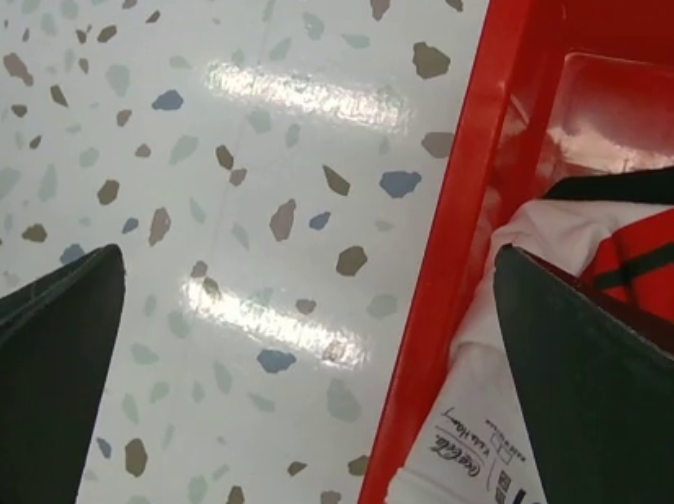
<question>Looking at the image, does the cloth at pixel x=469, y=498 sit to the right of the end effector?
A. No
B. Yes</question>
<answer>B</answer>
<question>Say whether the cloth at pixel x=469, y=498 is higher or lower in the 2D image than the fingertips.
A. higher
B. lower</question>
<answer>B</answer>
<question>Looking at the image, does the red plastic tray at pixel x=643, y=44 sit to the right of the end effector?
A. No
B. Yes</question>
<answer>B</answer>
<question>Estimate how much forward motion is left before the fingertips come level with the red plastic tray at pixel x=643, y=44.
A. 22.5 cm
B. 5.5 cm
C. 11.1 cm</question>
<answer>C</answer>
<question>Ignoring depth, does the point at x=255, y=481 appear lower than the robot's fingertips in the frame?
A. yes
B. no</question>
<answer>A</answer>
